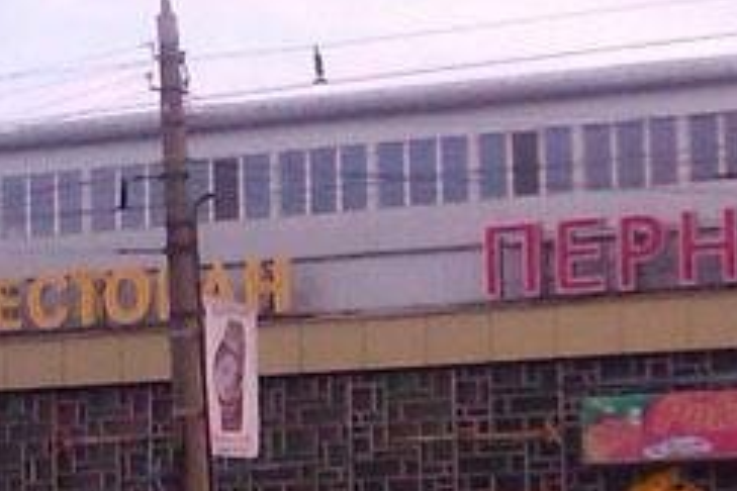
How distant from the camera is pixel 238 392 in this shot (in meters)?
34.3

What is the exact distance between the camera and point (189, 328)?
33.5 metres

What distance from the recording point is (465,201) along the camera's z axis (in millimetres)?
66155

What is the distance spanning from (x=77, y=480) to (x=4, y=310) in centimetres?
406

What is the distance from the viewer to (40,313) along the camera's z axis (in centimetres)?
5538

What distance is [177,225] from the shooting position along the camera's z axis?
110 ft

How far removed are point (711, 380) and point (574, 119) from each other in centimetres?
1664

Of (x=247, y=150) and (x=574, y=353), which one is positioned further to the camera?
(x=247, y=150)

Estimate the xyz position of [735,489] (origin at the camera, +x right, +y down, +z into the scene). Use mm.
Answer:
(6129, 4079, 49033)

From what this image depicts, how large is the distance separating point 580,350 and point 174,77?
58.4 feet

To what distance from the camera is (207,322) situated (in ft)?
112

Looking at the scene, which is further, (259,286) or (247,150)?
(247,150)

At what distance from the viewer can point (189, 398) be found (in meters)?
33.4

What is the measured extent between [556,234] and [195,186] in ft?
60.3

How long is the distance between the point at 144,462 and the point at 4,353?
11.5 ft

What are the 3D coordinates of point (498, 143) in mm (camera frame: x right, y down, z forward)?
(2933, -2285, 66197)

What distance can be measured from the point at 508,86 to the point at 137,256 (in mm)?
9064

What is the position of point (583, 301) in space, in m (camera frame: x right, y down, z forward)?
(3.69, 0.96, 50.40)

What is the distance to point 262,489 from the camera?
52.3 m

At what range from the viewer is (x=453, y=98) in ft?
219

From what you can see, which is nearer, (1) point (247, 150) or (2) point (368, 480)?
(2) point (368, 480)
